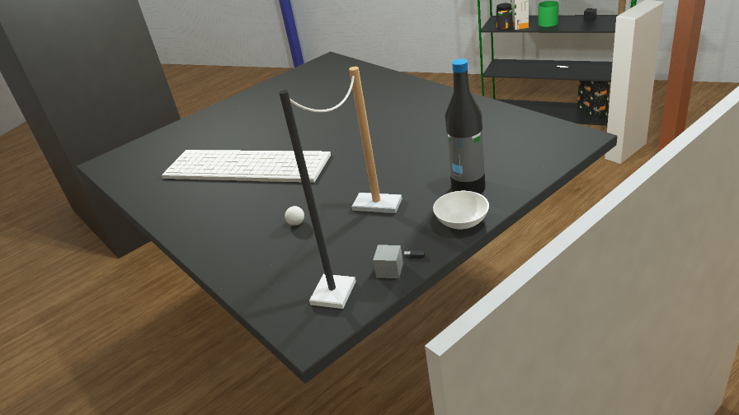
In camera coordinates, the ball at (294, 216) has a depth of 4 feet.
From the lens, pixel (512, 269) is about 7 feet away.
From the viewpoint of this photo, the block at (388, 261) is 4 feet away.
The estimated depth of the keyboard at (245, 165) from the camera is 5 feet.
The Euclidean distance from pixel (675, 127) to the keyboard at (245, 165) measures 5 feet.
